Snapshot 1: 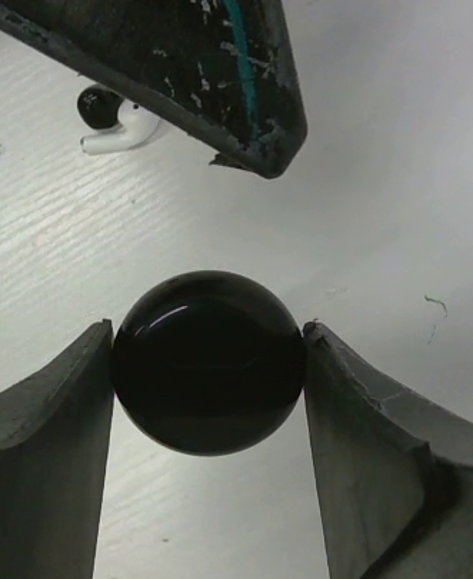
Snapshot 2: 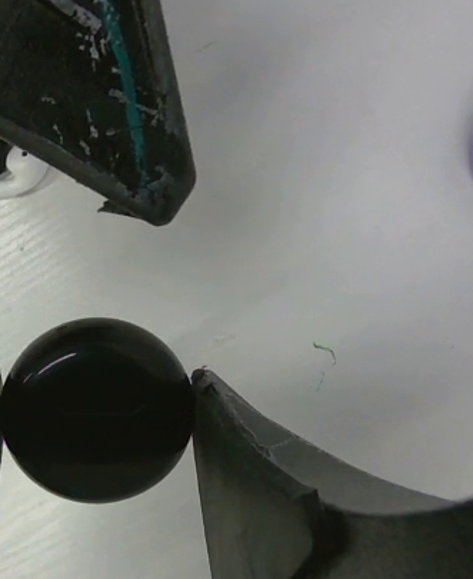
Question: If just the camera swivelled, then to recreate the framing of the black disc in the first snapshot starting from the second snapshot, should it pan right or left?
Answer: left

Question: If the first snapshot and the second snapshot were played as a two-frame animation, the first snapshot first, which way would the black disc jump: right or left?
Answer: left

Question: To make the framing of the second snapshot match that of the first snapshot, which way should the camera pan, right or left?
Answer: left

